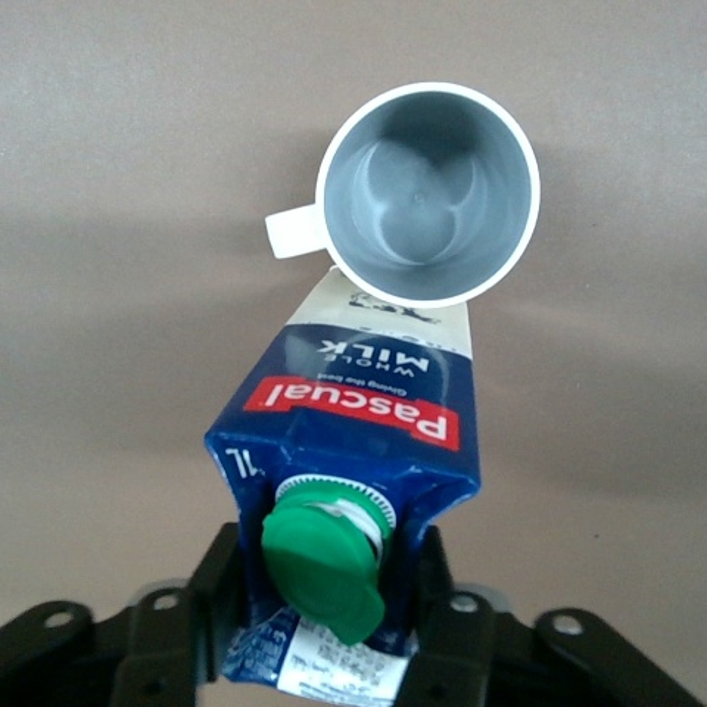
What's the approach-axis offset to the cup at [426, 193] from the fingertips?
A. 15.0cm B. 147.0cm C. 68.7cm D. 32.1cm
A. 15.0cm

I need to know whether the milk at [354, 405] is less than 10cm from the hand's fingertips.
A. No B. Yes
B. Yes

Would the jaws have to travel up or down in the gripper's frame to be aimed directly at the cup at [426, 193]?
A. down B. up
B. up

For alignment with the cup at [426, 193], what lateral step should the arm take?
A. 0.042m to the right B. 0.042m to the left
A. 0.042m to the right

